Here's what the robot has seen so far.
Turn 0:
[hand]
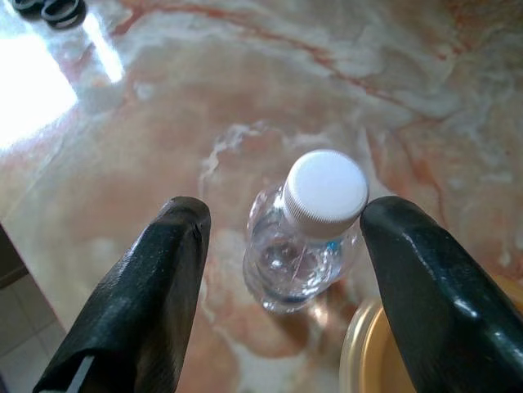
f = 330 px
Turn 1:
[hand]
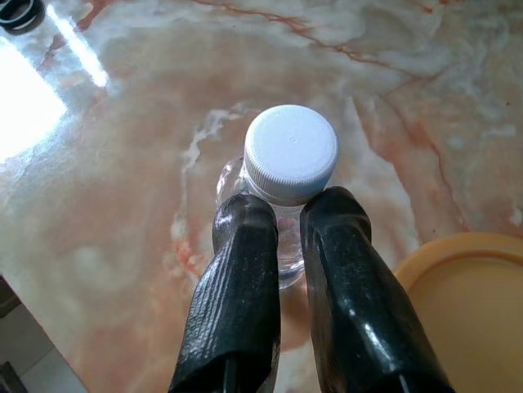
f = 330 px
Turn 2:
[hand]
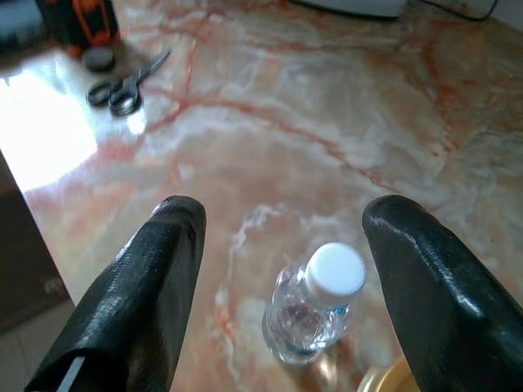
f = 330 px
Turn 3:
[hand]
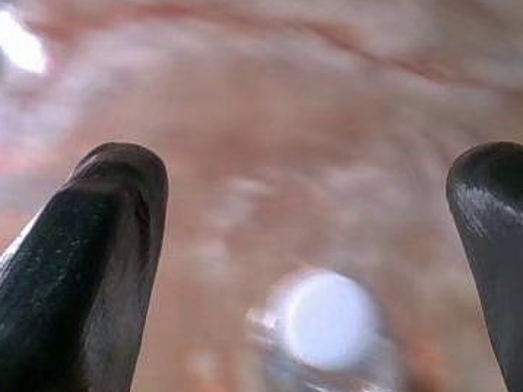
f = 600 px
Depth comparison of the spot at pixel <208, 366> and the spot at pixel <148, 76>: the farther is the spot at pixel <148, 76>.
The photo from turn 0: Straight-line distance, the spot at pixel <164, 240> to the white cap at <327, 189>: 6.2 cm.
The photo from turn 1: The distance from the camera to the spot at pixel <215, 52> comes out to 29.7 cm.
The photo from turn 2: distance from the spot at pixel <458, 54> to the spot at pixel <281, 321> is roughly 57.4 cm
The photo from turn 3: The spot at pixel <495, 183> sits 8.9 cm from the camera.
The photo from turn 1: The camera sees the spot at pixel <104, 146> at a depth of 25.8 cm.
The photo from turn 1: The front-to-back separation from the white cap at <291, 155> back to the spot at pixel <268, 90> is 18.6 cm.
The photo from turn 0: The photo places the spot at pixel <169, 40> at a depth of 32.6 cm.
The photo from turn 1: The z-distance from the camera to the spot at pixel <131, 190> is 24.4 cm.
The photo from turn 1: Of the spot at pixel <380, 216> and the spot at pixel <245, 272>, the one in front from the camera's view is the spot at pixel <245, 272>.
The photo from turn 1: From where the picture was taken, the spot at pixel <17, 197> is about 24.1 cm away.
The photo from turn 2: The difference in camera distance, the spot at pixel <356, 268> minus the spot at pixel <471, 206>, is -20.5 cm.
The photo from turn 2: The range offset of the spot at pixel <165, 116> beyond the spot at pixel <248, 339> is 13.3 cm.
